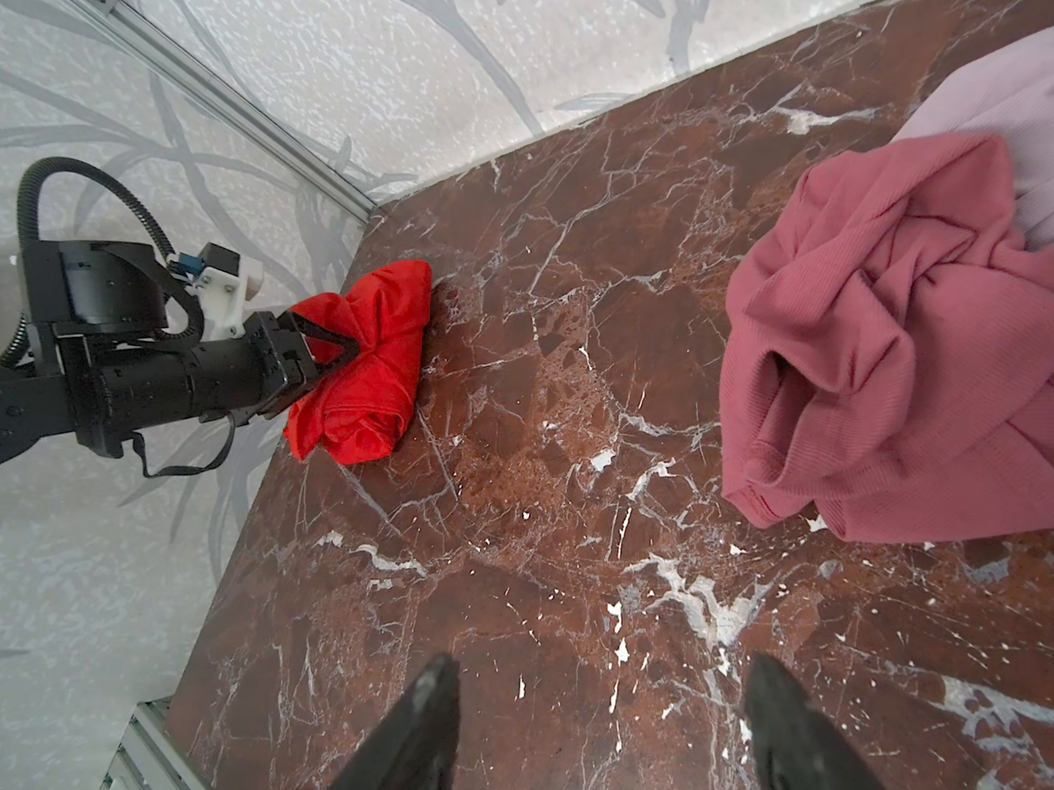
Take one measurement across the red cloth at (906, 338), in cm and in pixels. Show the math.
Actual size ≈ 17.9 cm
Opposite edges: (881, 148), (933, 540)
Size in the image = sqrt((933 - 881)^2 + (540 - 148)^2) = 395 px
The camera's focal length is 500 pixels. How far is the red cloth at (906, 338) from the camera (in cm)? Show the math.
Distance = focal length * actual size / size in the image = 500 * 17.9 / 395 = 22.7 cm
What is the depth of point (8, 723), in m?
0.55
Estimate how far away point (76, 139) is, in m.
0.60
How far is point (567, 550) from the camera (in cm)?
36.9
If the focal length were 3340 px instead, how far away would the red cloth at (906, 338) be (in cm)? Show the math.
Distance = focal length * actual size / size in the image = 3340 * 17.9 / 395 = 151.4 cm
